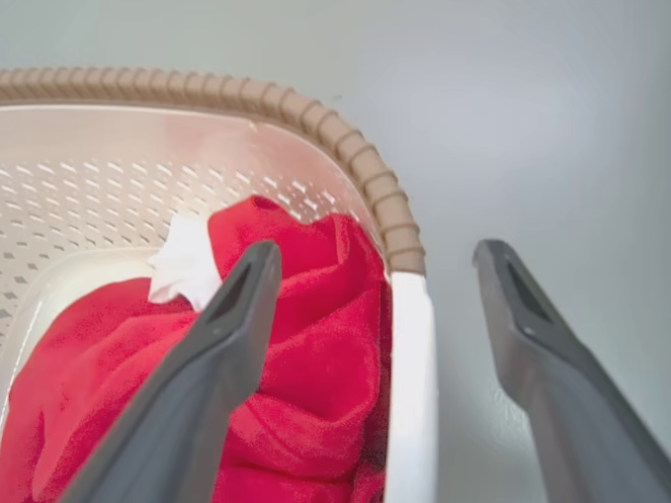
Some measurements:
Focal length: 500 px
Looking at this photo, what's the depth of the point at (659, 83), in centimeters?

29.1 cm.

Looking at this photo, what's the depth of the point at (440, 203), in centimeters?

29.4 cm.

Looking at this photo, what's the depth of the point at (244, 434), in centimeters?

15.8 cm.

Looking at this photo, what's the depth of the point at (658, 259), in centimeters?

25.3 cm.

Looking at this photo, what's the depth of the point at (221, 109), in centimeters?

19.0 cm.

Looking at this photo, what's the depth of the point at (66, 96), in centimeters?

20.5 cm.

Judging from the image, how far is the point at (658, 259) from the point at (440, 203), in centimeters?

11.9 cm.

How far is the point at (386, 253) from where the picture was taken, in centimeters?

15.5 cm.

